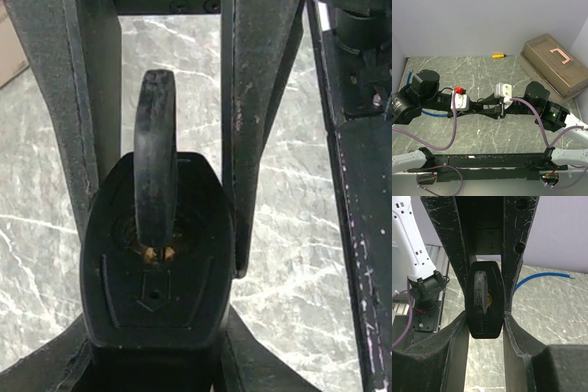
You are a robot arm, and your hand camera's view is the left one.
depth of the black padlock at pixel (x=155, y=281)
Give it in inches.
about 3.7 inches

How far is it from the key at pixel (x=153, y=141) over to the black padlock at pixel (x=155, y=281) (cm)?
about 2.6 centimetres

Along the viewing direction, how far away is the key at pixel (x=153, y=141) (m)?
about 0.087 metres

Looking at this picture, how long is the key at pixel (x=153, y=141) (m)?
about 0.034 metres

